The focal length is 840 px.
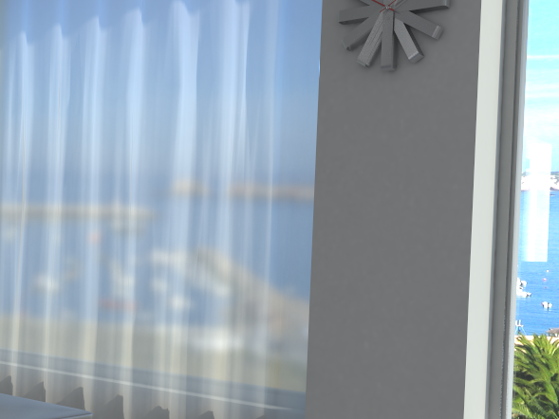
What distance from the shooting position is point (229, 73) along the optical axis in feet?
13.9

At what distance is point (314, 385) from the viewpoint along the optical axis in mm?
3668

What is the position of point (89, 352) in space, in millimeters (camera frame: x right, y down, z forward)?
(-1048, 788, 4606)

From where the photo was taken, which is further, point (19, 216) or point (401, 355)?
point (19, 216)

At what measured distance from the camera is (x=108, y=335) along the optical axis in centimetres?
457

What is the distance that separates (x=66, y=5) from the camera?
490 cm

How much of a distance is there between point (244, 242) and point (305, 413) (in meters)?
0.88

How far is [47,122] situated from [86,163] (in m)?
0.43

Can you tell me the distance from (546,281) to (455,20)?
3.64 feet

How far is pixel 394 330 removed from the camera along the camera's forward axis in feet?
11.4

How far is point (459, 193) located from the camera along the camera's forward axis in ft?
11.0

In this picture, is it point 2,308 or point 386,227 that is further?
point 2,308

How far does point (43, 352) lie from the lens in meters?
4.93

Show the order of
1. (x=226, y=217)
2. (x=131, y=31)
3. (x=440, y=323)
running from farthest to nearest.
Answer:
(x=131, y=31), (x=226, y=217), (x=440, y=323)

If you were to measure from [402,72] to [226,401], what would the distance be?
1740mm

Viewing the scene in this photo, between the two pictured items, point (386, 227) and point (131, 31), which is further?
point (131, 31)

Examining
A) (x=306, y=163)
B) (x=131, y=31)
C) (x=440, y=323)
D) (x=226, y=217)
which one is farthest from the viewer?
(x=131, y=31)

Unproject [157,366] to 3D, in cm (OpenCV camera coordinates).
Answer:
(-64, 82, 437)

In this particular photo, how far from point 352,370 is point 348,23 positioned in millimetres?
1500

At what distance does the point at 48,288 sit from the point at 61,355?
1.35 feet

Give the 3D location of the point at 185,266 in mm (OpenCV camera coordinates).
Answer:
(-472, 289, 4222)

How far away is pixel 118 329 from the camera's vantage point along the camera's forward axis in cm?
456

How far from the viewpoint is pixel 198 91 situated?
4253 millimetres
